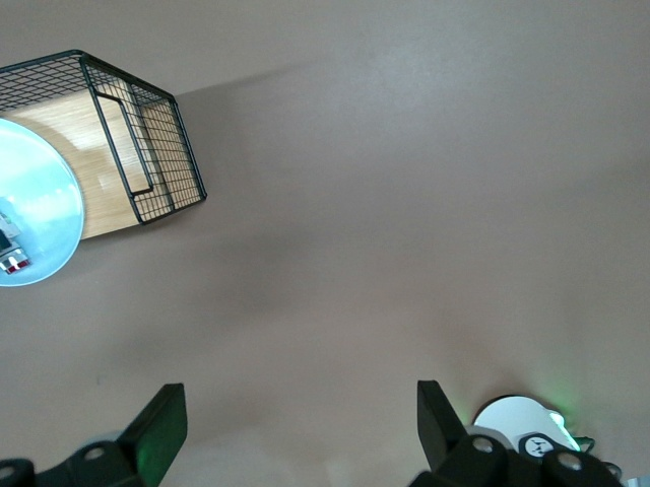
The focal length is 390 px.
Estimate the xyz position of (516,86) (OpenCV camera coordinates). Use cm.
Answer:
(28.5, -23.9, 58.8)

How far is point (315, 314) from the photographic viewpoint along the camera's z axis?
665 millimetres

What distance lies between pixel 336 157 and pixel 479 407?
20.50 inches

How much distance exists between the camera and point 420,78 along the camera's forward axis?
582 millimetres

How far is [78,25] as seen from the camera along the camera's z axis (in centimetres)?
55.3

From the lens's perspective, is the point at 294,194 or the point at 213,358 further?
the point at 213,358

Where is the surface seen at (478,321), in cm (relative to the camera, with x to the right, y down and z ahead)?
(26.1, 13.1, 67.7)

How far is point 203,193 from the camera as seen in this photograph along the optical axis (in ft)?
1.976

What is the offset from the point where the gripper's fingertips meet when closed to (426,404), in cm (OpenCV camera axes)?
(4.4, -0.6, -3.1)

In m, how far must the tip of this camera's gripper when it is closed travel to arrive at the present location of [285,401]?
0.585

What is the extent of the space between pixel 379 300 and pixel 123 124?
0.452m

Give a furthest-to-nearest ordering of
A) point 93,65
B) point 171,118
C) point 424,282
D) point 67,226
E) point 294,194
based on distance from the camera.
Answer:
1. point 424,282
2. point 294,194
3. point 171,118
4. point 67,226
5. point 93,65

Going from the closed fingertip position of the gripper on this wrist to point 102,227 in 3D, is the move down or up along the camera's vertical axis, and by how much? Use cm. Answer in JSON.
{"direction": "up", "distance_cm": 8.0}

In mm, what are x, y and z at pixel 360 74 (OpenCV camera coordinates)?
(48, -252, 578)

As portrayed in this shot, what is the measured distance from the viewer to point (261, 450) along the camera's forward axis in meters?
0.725

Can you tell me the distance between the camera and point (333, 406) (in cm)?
70.8

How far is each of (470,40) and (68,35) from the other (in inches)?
22.81

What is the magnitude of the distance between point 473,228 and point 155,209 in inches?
18.67

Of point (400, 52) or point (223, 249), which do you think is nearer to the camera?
point (400, 52)

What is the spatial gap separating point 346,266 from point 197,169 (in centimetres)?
27.9

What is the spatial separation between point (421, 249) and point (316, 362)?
10.54 inches

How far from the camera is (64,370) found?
0.677 meters

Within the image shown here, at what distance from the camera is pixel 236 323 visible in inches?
26.13

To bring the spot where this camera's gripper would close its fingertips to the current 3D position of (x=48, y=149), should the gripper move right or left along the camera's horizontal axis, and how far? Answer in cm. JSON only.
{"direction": "left", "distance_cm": 29.3}

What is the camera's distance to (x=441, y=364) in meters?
0.694

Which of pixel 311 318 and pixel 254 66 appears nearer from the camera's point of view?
pixel 254 66

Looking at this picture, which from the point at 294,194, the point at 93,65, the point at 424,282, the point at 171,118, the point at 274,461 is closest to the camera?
the point at 93,65
